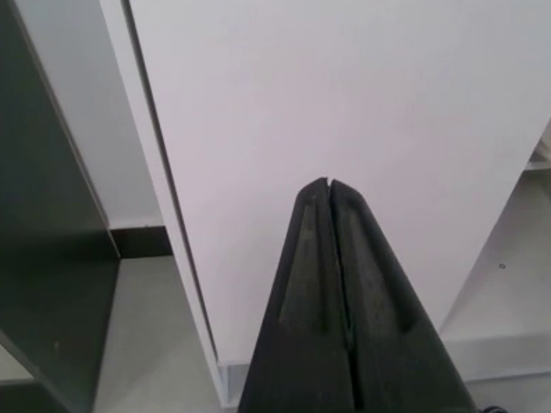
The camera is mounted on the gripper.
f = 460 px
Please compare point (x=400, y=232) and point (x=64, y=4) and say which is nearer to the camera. Point (x=400, y=232) is closer to the camera.
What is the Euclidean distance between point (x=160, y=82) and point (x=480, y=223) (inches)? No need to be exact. Straight line: 10 in.
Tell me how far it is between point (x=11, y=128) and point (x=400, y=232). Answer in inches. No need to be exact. Straight line: 15 in.
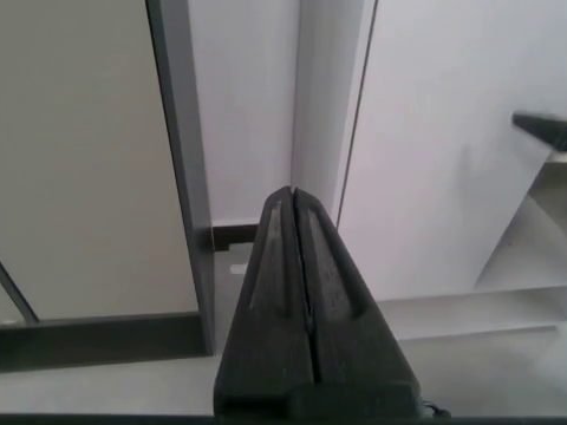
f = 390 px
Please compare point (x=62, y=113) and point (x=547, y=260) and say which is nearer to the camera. Point (x=62, y=113) is closer to the camera.
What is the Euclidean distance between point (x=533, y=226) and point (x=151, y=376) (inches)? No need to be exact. Straight line: 29 in.
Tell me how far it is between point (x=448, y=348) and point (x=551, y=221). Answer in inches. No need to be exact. Straight line: 12 in.
